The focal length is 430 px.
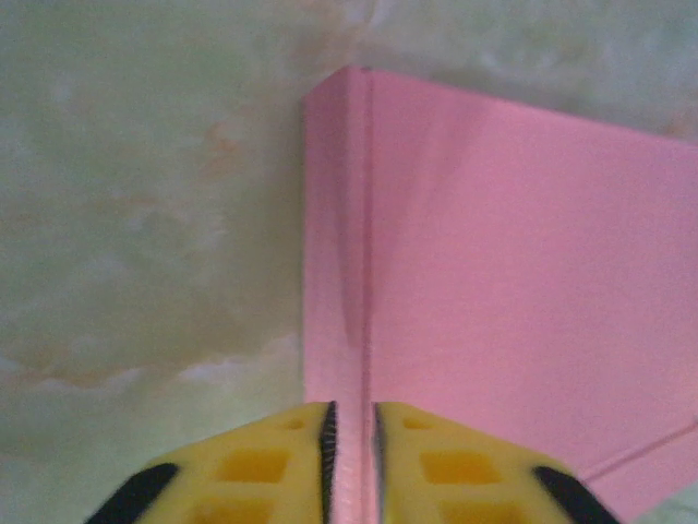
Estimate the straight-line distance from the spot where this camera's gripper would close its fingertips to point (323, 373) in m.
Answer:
0.025

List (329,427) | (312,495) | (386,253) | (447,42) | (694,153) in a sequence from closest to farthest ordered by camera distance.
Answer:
(312,495) → (329,427) → (386,253) → (447,42) → (694,153)

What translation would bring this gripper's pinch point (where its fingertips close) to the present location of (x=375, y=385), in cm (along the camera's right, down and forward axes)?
(0.6, 0.2, 1.6)

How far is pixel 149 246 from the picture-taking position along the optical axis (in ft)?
0.343

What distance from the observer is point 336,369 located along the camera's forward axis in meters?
0.113

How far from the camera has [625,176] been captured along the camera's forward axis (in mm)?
163

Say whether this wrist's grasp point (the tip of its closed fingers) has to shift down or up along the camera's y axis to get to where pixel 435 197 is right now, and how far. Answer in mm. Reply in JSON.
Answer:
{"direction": "up", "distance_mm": 47}

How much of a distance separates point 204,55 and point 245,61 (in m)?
0.011

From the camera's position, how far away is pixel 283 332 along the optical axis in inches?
4.88

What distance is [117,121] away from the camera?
0.099 meters

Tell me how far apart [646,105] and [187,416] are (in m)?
0.252

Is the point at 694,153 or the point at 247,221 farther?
the point at 694,153

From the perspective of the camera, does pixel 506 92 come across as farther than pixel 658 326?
No

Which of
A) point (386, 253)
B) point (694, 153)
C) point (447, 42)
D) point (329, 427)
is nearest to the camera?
point (329, 427)

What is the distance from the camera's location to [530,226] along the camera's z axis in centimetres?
13.8

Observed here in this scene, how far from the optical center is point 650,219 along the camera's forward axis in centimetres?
17.6

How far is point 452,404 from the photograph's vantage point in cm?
12.7

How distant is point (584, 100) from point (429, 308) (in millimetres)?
139

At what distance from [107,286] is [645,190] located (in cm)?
19.3

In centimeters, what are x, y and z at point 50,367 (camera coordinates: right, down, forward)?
(-6.7, 2.4, 9.6)

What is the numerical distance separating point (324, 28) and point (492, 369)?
115 mm

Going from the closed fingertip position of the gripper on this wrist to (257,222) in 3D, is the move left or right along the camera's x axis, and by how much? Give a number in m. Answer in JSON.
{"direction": "left", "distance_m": 0.026}

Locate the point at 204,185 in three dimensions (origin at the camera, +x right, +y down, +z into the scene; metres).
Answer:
(-0.037, -0.020, 0.110)

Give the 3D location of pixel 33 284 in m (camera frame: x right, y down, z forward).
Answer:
(-0.069, 0.005, 0.093)

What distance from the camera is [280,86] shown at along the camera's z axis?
0.390 ft
